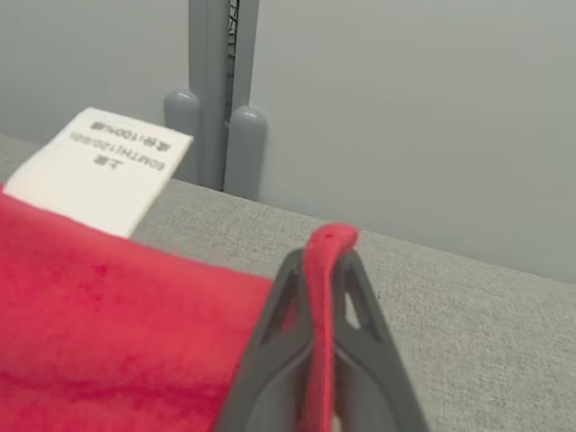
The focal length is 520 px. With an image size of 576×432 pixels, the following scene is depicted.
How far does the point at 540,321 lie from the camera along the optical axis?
0.22 m

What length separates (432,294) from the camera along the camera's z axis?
222 millimetres

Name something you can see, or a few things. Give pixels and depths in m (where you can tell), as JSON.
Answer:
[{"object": "white care label", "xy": [99, 169]}, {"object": "grey upright post", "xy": [220, 2], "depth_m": 0.487}]

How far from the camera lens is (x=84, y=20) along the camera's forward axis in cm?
52.2

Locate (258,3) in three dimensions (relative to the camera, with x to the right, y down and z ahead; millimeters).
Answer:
(-26, -190, 471)

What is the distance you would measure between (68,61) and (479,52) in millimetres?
410

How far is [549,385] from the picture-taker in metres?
0.19

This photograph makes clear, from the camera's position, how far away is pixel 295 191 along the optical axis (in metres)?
0.59

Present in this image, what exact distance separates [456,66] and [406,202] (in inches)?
6.30

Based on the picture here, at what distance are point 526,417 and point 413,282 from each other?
0.07m

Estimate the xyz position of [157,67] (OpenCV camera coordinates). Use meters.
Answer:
(-0.132, -0.151, 0.536)

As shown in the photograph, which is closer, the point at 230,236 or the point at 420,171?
the point at 230,236

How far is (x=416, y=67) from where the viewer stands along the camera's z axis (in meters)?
0.47

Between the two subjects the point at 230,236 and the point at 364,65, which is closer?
the point at 230,236

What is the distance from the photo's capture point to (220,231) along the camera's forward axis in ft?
0.77

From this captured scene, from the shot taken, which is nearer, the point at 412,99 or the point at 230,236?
the point at 230,236

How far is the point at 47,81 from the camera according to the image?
57.8 cm

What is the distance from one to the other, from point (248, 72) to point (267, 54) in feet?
0.10
